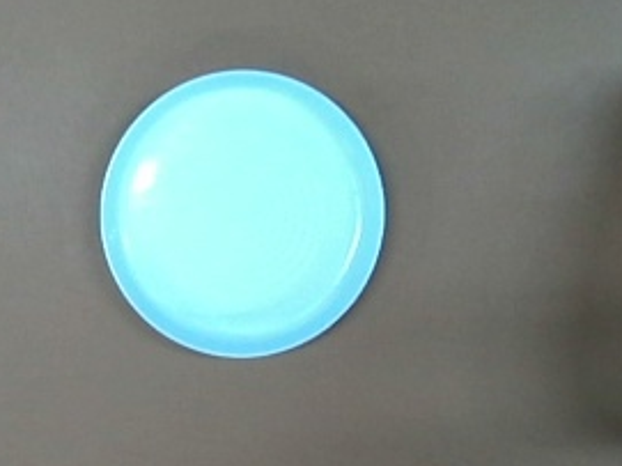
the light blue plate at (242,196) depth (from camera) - 0.590 metres
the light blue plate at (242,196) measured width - 0.186 metres
